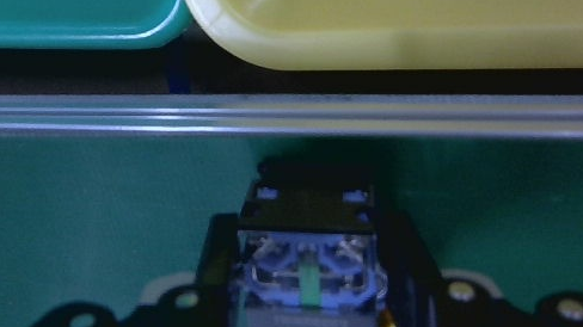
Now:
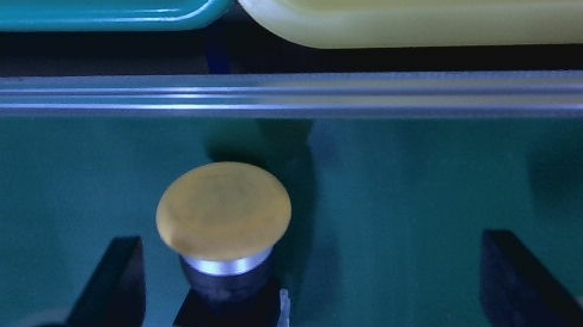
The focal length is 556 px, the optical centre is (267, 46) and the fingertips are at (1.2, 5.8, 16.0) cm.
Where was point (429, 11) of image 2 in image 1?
[389, 33]
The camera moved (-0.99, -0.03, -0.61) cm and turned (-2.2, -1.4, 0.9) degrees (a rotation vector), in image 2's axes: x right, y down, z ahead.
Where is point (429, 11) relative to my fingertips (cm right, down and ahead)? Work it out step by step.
Same point in image 1: (389, 33)
Lens distortion: small
Corrected for the turn = (389, 33) rotated by (2.2, 1.4, -0.9) degrees = (403, 9)
Disparity in x = 403 - 429 = -26 px
Pixels from centre = 403 - 267 = 136 px
Depth = (focal length · move right - pixels from centre · move ahead) / disparity = (556 · (-0.99) - 136 · (-0.61)) / (-26) = (-550.44 - (-82.96)) / (-26) = -467.48 / (-26) = 18.0 cm
Right of the camera = (x - centre x) · depth / focal length = (429 - 267) · 18.0 / 556 = 5.2 cm
Down from the camera = (y - centre y) · depth / focal length = (11 - 46) · 18.0 / 556 = -1.1 cm
Offset = (right, down, depth) - fingertips = (5.2, -1.1, 18.0) - (1.2, 5.8, 16.0) = (4.0, -6.9, 2.0) cm
Is that point where the fingertips would close? no
